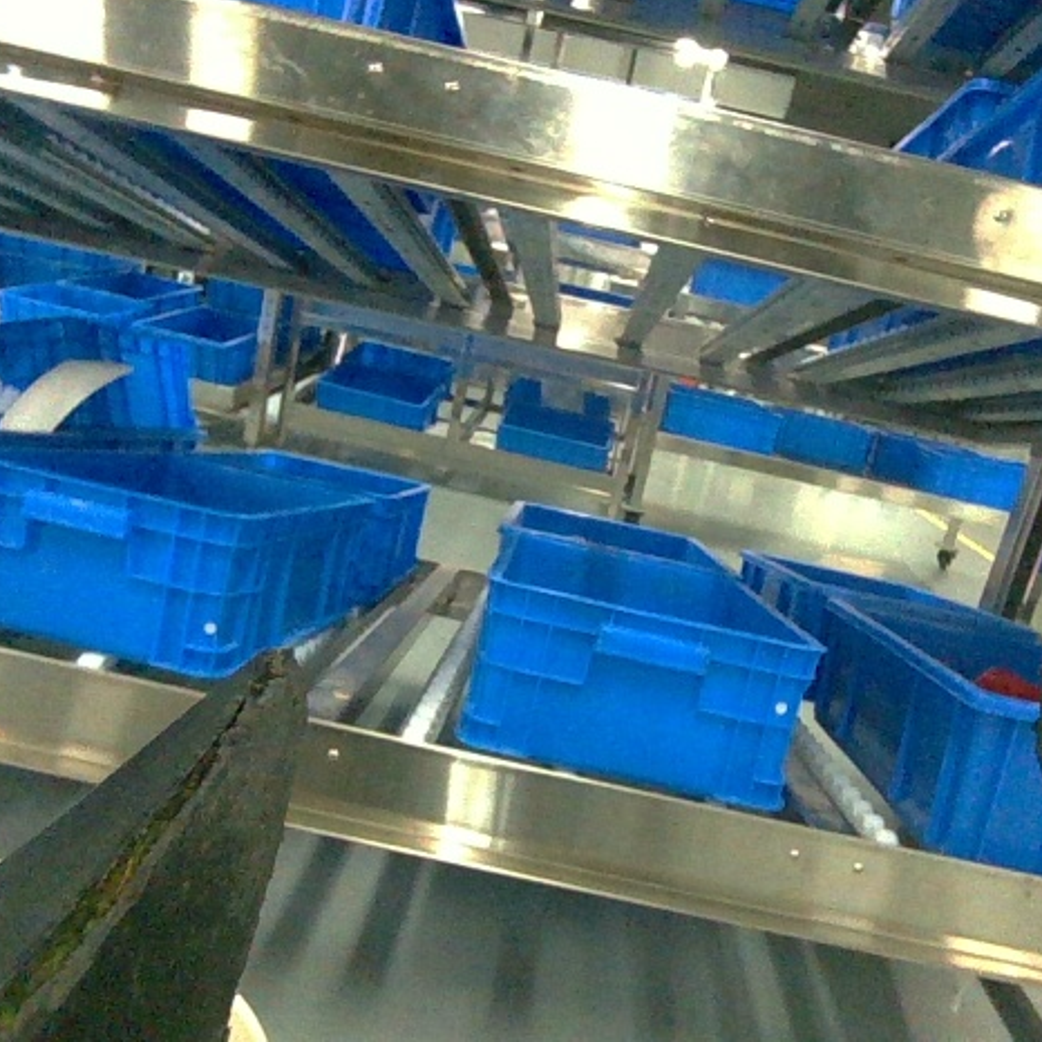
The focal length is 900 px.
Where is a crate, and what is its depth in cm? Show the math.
Position in the image: (636, 667)
Endpoints: (482, 634), (798, 703)
Size in the image = √((798 - 482)² + (703 - 634)²) = 323 px
Real size ≈ 29.2 cm
Depth = focal length × real size / size in the image = 900 × 29.2 / 323 = 81.4 cm
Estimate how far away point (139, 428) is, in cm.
139.4
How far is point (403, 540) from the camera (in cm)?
143.1
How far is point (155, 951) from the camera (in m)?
0.070
